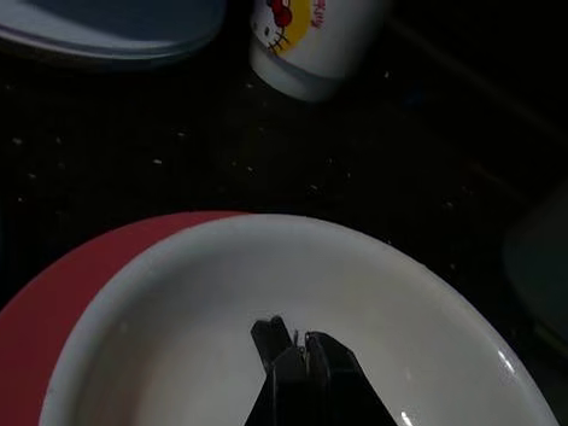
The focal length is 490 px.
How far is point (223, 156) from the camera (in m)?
0.251
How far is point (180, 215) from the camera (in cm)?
20.1
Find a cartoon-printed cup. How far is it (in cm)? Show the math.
Location: (308, 42)
Endpoints: (250, 51), (364, 51)
Apparent span = 364 − 250 = 114 px
Real span ≈ 6.7 cm
Distance = focal length × real span ÷ apparent span = 490 × 6.7 ÷ 114 = 28.8 cm
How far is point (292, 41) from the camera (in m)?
0.270
